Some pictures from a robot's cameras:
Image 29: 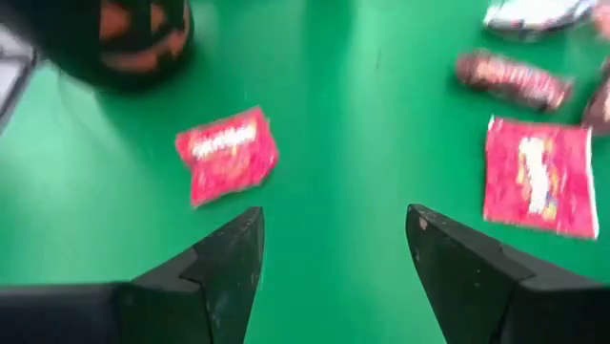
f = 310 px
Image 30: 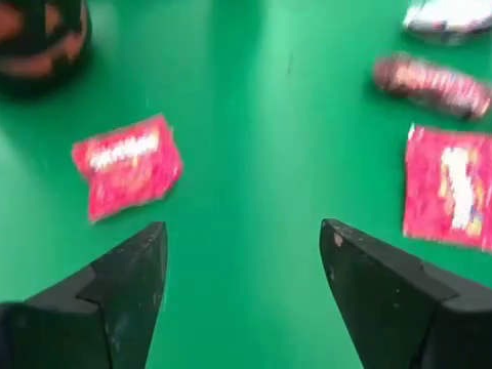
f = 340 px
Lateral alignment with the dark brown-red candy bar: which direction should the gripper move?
Right.

